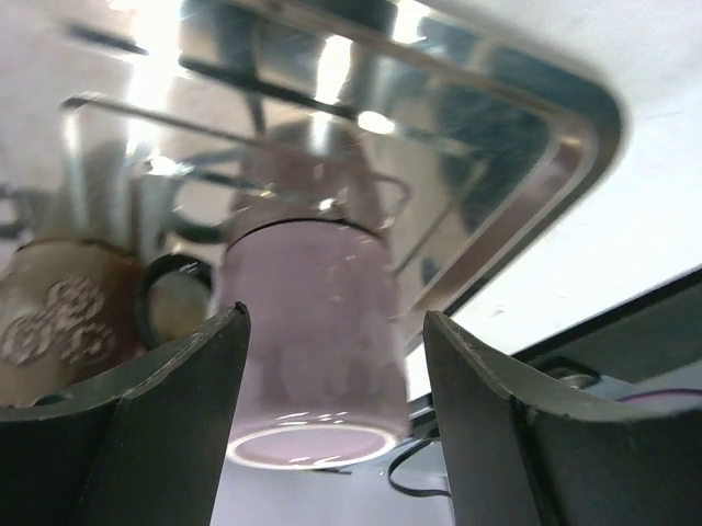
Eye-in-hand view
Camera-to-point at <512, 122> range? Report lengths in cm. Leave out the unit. 15.8
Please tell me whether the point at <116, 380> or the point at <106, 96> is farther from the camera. point at <106, 96>
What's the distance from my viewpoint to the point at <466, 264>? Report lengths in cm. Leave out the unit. 22.5
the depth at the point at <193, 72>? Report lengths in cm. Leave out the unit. 13.5
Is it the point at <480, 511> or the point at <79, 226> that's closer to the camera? point at <480, 511>
